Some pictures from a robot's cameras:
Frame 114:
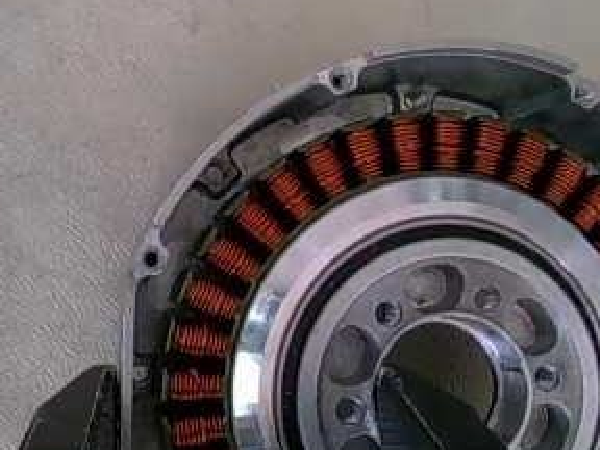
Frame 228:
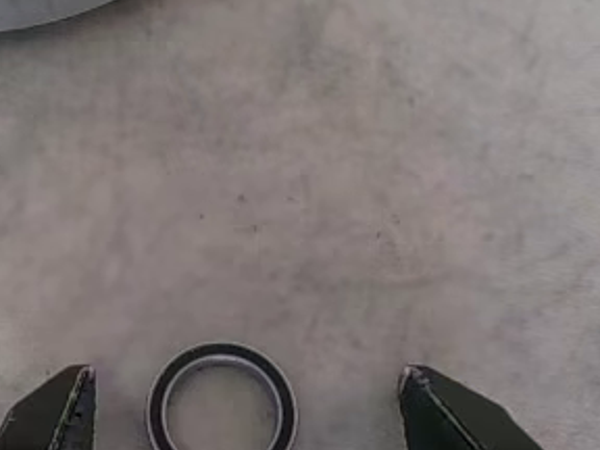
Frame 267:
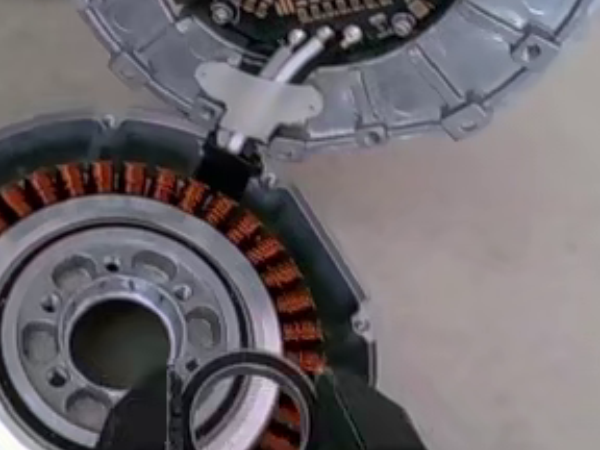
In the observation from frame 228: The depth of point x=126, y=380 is 10.7 cm.
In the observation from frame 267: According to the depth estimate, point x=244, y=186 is 16.0 cm from the camera.
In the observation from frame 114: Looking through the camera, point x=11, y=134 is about 12.3 cm away.
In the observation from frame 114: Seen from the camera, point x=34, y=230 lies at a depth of 12.2 cm.
